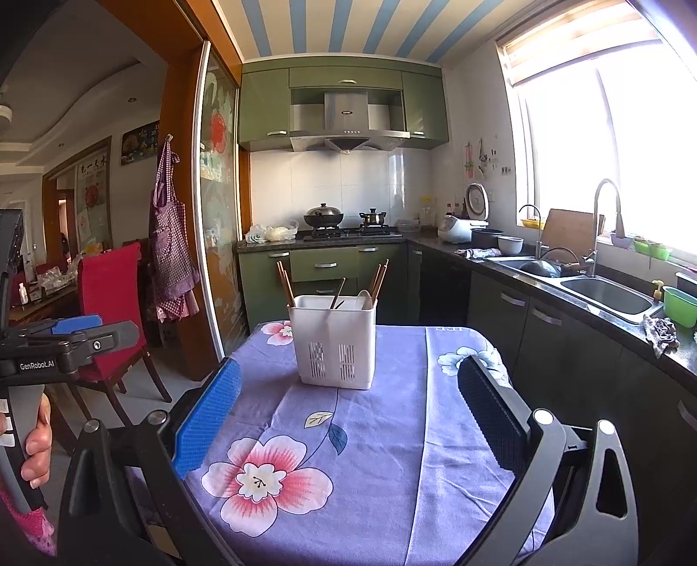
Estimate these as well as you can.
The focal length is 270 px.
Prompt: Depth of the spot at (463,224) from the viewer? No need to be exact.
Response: 1.5 m.

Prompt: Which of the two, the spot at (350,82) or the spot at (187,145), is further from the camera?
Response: The spot at (350,82).

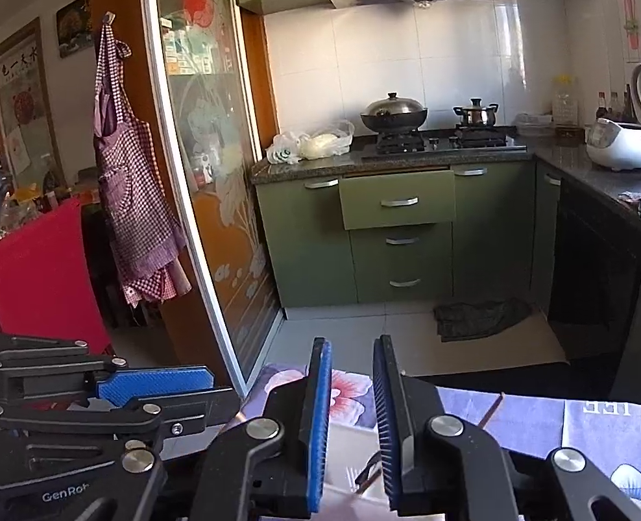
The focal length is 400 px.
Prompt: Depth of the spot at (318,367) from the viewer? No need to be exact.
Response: 0.1 m.

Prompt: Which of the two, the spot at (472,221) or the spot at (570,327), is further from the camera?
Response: The spot at (472,221).

